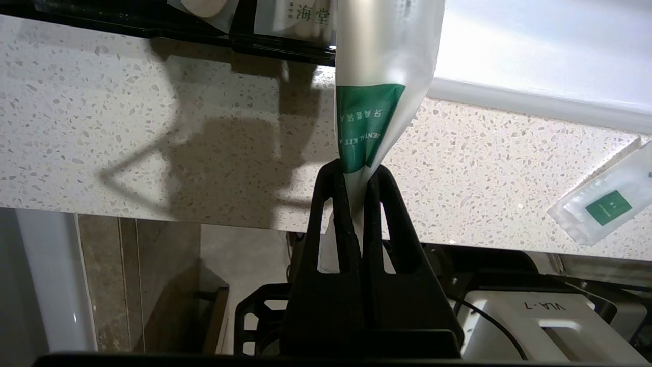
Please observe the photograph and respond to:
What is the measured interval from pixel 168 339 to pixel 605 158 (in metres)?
1.120

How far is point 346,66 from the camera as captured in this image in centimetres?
11.9

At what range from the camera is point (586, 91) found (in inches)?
15.62

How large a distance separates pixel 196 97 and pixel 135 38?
0.166 ft

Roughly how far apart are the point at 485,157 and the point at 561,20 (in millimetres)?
205

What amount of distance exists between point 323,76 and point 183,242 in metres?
0.958

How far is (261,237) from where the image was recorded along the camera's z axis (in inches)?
53.44

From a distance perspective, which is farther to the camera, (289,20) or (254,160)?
(254,160)

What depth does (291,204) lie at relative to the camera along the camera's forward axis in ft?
0.916

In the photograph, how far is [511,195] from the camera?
0.299m

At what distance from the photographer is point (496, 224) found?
1.020 feet

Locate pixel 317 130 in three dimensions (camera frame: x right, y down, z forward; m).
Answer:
(-0.007, -0.044, 0.254)

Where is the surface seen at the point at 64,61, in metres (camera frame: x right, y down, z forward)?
(-0.172, -0.083, 0.217)

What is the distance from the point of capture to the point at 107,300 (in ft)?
2.013

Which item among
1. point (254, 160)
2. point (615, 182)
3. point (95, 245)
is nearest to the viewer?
point (254, 160)

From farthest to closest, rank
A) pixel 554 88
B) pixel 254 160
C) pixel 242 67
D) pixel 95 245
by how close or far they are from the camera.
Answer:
pixel 95 245 → pixel 554 88 → pixel 254 160 → pixel 242 67

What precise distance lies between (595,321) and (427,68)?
512mm

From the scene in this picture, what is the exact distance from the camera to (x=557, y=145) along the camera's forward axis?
11.12 inches

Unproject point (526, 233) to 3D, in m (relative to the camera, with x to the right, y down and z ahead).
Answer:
(0.195, 0.044, 0.320)

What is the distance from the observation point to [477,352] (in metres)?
0.470

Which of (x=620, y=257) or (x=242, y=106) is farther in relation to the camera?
(x=620, y=257)

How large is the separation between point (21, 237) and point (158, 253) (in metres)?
0.307

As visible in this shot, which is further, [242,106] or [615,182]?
[615,182]
